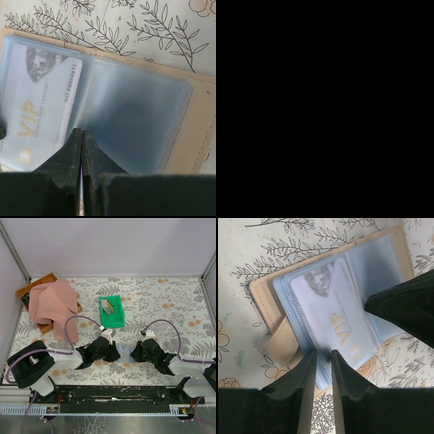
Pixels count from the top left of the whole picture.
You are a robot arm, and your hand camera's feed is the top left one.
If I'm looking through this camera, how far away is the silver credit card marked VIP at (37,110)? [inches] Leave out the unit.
6.1
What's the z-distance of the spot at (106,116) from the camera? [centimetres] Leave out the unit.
14.4
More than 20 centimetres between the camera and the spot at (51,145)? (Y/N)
N
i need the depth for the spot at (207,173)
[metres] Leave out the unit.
0.136
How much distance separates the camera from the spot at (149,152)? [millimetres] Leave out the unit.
138
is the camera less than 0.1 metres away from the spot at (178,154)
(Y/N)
N
